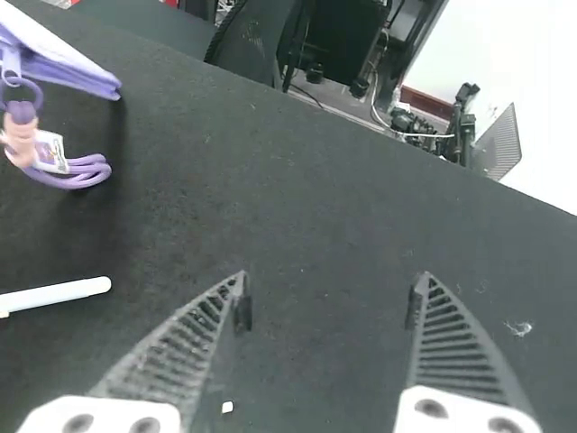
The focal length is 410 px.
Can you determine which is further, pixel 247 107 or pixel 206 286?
pixel 247 107

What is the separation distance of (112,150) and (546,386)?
0.397 meters

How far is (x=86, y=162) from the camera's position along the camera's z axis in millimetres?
326

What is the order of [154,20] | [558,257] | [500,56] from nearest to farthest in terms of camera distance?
1. [558,257]
2. [154,20]
3. [500,56]

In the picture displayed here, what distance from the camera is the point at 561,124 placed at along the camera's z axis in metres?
1.071

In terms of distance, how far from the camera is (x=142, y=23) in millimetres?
1032

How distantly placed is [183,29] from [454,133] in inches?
43.01

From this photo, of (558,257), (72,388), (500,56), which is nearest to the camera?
(72,388)

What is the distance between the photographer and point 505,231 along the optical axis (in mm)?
393

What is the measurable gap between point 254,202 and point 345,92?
1.733 meters

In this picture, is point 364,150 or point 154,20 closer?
point 364,150

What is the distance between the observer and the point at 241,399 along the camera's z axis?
26.5cm

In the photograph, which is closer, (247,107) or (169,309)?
(169,309)

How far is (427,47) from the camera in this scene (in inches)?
70.07

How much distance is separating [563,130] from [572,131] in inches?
1.63

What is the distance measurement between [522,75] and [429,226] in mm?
1332

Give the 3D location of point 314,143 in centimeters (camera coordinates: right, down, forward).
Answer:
(3.0, -6.8, 40.8)

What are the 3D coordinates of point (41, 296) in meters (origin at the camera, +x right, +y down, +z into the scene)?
(-0.159, 0.056, 0.269)

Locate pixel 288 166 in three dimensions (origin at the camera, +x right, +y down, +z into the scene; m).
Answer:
(0.004, -0.042, 0.385)

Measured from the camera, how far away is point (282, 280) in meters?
0.316

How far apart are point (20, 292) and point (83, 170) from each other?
100 millimetres

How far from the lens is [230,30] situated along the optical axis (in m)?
0.559

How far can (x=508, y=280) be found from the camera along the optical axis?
36.0cm
